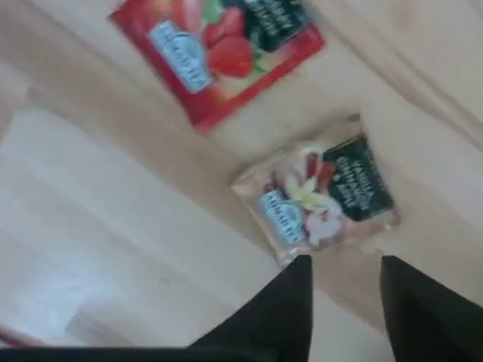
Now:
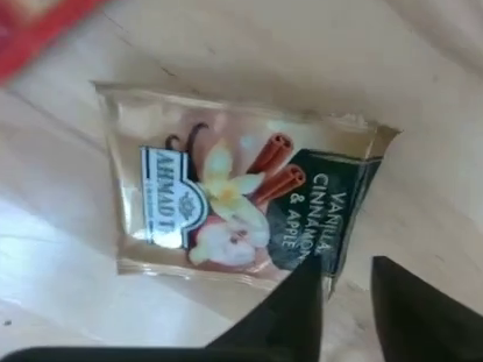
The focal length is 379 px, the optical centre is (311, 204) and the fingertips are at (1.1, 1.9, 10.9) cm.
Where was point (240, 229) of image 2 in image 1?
[323, 211]
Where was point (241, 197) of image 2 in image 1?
[312, 193]
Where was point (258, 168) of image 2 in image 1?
[310, 174]
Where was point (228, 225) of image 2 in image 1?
[316, 212]
